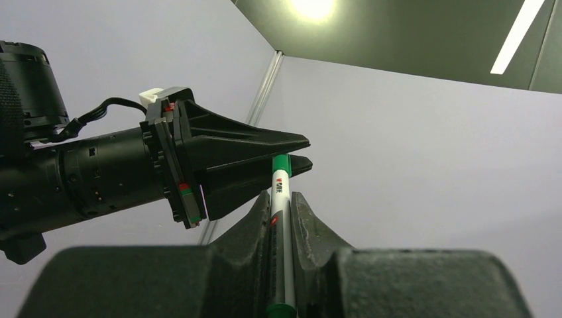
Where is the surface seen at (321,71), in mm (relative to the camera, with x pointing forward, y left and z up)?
(922, -120, 291)

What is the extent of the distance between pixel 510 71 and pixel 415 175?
1.105 m

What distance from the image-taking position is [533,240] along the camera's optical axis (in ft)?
1.930

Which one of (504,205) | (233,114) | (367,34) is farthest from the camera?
(367,34)

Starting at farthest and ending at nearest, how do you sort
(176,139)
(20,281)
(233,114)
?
(233,114), (20,281), (176,139)

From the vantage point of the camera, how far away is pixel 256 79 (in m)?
0.974

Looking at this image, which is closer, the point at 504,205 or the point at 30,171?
the point at 30,171

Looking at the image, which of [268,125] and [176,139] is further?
[268,125]

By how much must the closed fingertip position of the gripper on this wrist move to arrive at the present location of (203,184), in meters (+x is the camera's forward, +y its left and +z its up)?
(0.047, 0.055, 0.003)

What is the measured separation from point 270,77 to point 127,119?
50.8 centimetres

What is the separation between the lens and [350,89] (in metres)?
0.860

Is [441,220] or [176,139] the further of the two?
[441,220]

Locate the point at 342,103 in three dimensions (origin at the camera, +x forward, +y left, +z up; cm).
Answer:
(86.1, -17.6, 17.6)

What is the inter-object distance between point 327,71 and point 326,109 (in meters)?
0.132

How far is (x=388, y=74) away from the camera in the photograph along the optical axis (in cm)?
81.6

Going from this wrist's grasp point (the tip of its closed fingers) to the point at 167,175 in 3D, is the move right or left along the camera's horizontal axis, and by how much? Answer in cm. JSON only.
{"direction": "left", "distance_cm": 7.3}

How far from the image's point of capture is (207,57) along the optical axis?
2.558 ft

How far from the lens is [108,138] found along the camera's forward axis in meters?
0.196

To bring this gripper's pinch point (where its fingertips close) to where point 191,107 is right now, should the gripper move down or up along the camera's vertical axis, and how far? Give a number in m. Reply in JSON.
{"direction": "up", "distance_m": 0.063}

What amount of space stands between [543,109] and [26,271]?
1119 mm

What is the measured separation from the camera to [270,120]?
3.180ft

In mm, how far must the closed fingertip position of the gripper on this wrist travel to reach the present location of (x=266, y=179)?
55

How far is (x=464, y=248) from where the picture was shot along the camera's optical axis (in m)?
0.637

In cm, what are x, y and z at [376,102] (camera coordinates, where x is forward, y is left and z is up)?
(81.4, -26.2, 17.0)

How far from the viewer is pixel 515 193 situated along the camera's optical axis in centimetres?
61.9

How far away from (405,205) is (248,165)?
2.046ft

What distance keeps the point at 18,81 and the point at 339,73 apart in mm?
823
